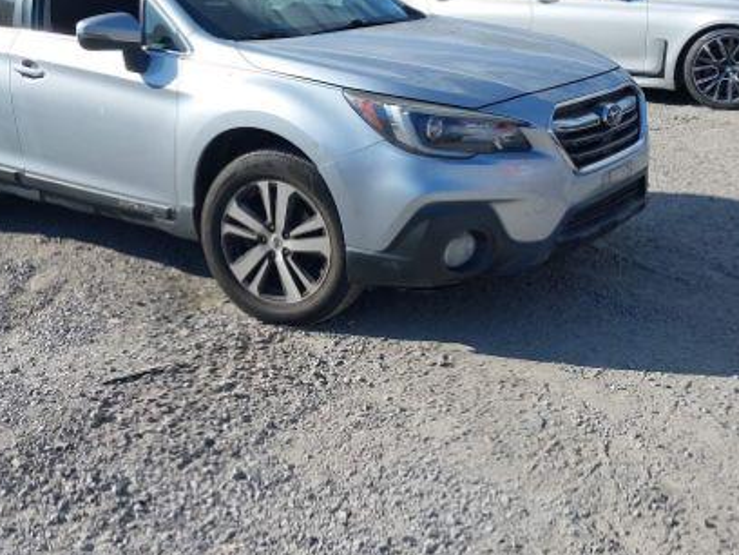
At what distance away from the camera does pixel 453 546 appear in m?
3.08

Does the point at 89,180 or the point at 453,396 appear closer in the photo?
the point at 453,396

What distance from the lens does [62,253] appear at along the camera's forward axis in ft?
18.9

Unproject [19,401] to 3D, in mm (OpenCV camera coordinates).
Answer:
(-1361, 482, 3983)

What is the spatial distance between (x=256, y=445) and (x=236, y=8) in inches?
89.7

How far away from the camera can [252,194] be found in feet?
14.9

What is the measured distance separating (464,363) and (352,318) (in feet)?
2.19

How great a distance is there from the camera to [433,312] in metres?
4.75

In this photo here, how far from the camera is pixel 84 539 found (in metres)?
3.14

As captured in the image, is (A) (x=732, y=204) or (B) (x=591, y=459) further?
(A) (x=732, y=204)

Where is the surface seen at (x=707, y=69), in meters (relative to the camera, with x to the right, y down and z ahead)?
(2.92, -1.80, 9.01)

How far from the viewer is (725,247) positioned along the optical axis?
5472 millimetres

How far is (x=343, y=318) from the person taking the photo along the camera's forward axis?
15.4 feet

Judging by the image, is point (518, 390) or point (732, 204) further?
point (732, 204)

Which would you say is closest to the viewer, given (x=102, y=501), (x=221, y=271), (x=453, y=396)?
(x=102, y=501)

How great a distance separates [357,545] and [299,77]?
203cm

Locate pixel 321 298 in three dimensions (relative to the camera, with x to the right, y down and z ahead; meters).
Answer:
(-0.21, 0.09, 4.43)

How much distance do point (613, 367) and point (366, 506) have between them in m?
1.36

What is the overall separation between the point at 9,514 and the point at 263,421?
3.09 feet

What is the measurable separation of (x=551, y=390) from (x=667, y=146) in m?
4.36

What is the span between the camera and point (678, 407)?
382cm

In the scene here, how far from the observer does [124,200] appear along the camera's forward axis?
16.3 ft

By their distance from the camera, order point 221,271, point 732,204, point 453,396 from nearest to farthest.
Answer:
point 453,396
point 221,271
point 732,204
